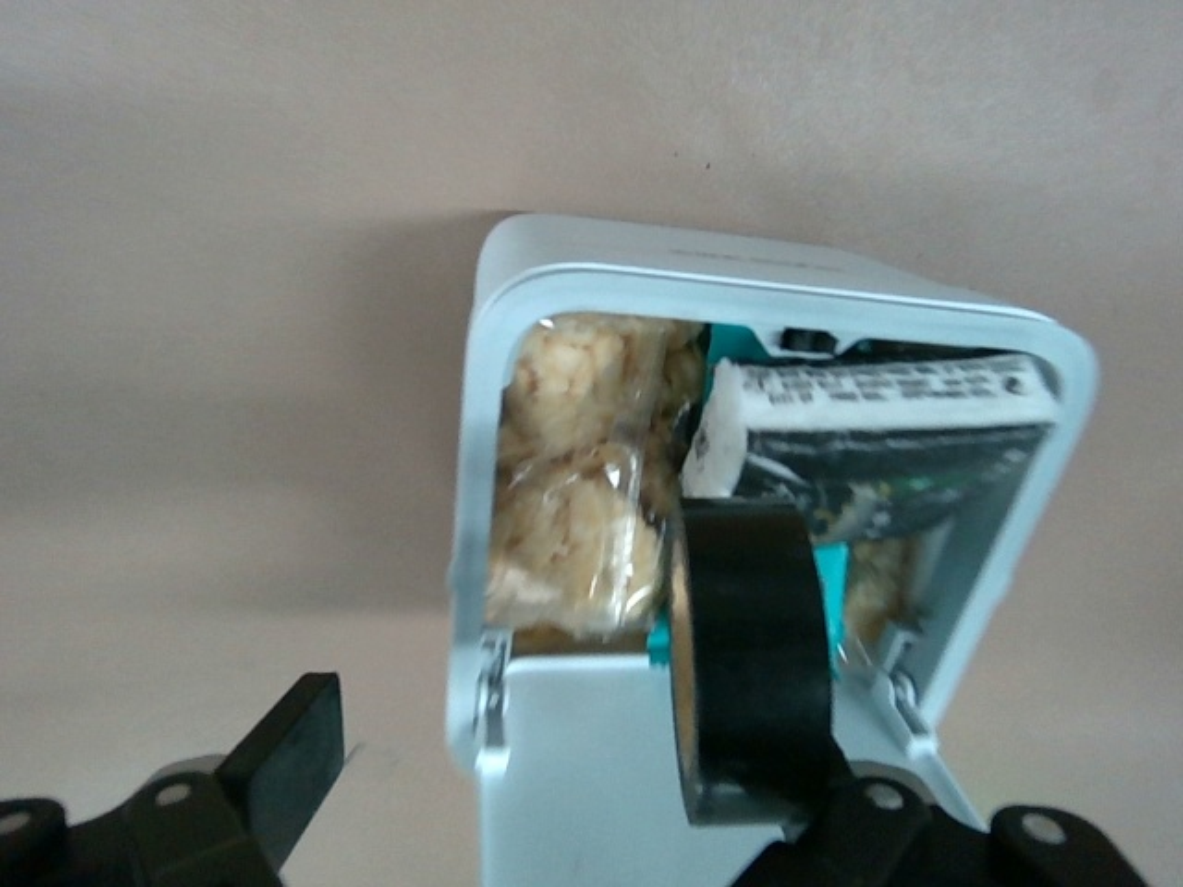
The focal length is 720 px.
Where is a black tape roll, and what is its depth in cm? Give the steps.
Location: (749, 655)
Endpoints: (726, 500), (769, 820)
Size in pixels = √((769 - 726)² + (820 - 500)²) = 323 px
Actual size ≈ 5.4 cm
Distance = focal length × actual size / size in pixels = 720 × 5.4 / 323 = 12.0 cm
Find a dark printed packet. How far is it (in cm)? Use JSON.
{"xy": [906, 446], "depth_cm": 15.2}
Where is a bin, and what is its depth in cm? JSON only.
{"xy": [485, 368], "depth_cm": 14.7}
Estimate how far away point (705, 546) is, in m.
0.122
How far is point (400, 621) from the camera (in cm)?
31.8
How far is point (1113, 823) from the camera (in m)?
0.476
